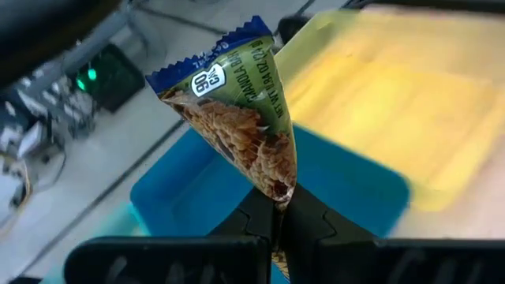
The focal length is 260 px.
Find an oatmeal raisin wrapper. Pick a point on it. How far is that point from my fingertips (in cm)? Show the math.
Where the fingertips would meet: at (278, 189), depth ≈ 11.0 cm
Oatmeal raisin wrapper: at (219, 87), depth ≈ 8.0 cm
Ahead = object depth − fingertip depth = 8.0 − 11.0 = -3.0 cm
Right of the fingertips ≈ -2.1 cm
Down from the fingertips ≈ -3.7 cm
Straight-line distance = √(ahead² + right² + down²) = √((-3.0)² + (-2.1)² + (-3.7)²) = 5.2 cm
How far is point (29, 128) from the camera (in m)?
2.543
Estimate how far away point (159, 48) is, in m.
2.686
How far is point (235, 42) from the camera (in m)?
0.079
